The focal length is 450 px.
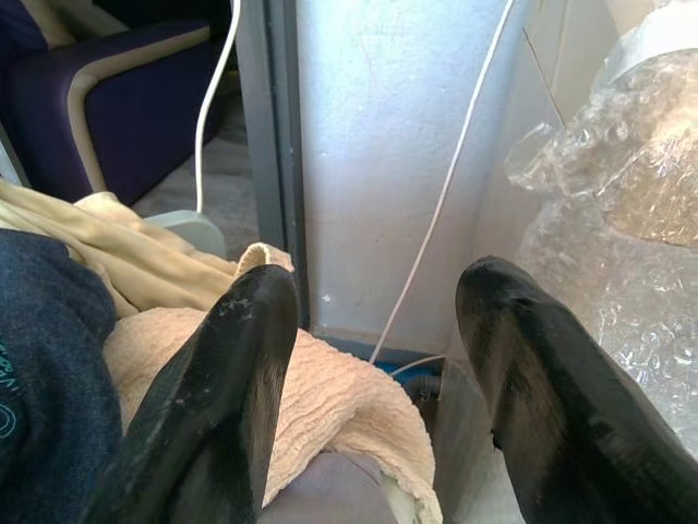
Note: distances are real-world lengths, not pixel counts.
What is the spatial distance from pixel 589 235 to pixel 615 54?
0.098 metres

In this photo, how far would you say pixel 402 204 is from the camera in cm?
81.8

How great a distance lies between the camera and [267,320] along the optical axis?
7.6 cm

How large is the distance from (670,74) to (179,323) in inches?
9.42

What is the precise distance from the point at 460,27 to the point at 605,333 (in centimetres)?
57.2

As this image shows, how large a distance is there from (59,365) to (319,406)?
3.60 inches

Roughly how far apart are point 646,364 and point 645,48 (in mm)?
136

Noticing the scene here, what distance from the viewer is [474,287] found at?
0.309 ft

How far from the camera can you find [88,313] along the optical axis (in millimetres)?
192

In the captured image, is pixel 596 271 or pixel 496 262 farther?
pixel 596 271

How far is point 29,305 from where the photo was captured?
16.5 cm

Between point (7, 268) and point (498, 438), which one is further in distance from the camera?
point (7, 268)

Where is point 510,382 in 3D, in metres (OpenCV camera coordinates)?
(0.027, 0.021, 0.075)

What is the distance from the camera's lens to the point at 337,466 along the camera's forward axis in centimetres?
15.8

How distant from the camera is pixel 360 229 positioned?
85.9cm

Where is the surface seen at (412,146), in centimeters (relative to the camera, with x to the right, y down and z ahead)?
(9.9, -19.3, 75.4)

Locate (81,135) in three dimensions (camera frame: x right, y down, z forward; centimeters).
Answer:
(-73.1, -33.4, 118.0)

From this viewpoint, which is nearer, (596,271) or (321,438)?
(321,438)

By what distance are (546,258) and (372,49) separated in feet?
1.813

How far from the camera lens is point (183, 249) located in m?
0.295

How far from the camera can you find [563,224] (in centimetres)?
20.9

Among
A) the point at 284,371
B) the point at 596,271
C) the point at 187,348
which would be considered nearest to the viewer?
the point at 187,348

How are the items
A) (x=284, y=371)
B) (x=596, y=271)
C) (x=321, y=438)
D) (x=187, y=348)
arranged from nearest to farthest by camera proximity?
(x=187, y=348) → (x=284, y=371) → (x=321, y=438) → (x=596, y=271)
